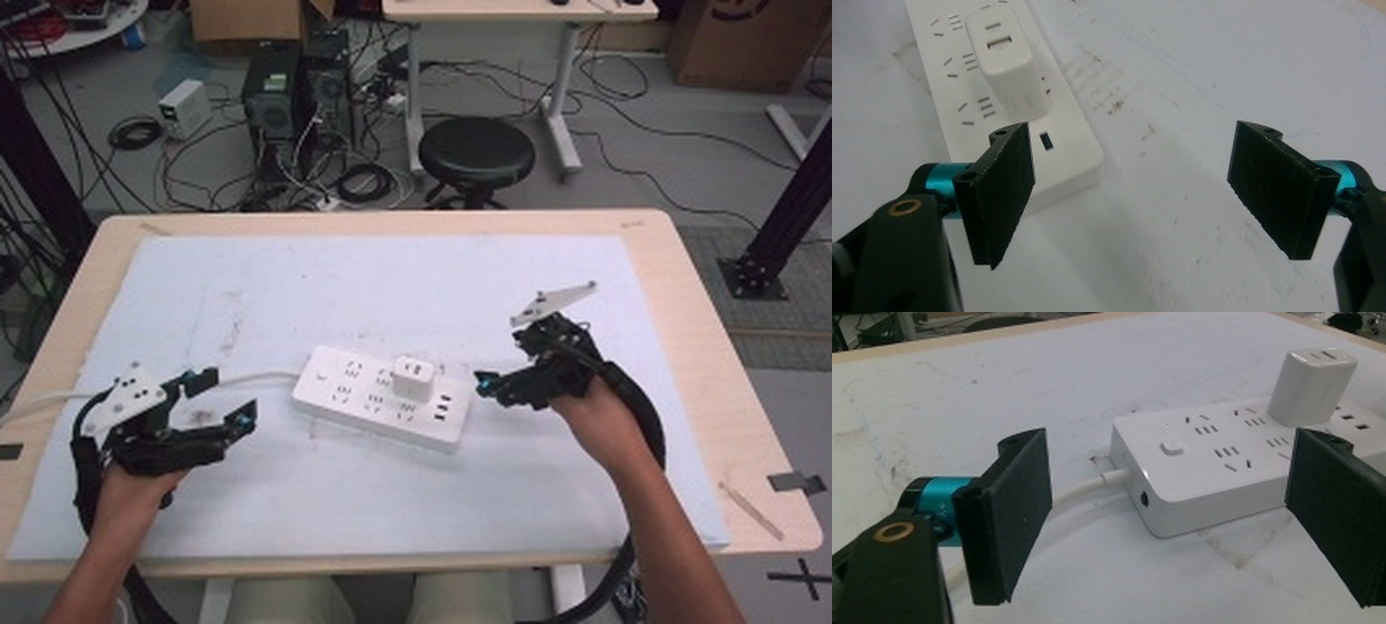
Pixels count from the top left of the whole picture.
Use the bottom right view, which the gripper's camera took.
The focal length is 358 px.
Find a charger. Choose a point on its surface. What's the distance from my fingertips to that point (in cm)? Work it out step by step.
Where the fingertips would meet: at (1167, 471), depth ≈ 11.4 cm
Charger: at (1310, 384), depth ≈ 24.1 cm
Ahead = object depth − fingertip depth = 24.1 − 11.4 = 12.7 cm
Right of the fingertips ≈ 10.8 cm
Down from the fingertips ≈ -5.1 cm
Straight-line distance = √(ahead² + right² + down²) = √(12.7² + 10.8² + (-5.1)²) = 17.4 cm
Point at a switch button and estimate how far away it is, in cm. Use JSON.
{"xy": [1171, 449], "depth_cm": 21.8}
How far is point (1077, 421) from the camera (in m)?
0.290
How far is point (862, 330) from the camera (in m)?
1.916
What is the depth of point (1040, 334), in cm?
43.5
